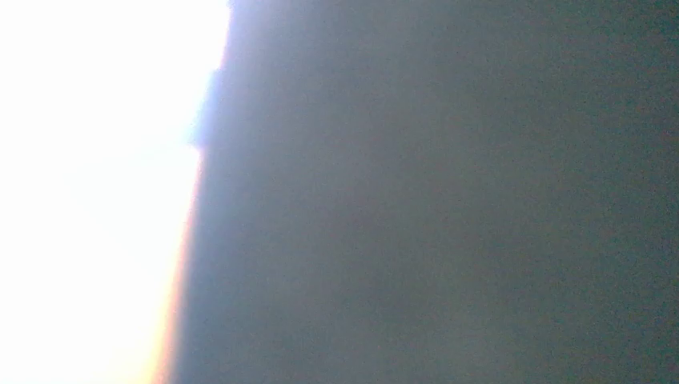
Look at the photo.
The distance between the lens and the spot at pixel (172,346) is 1.8 centimeters.
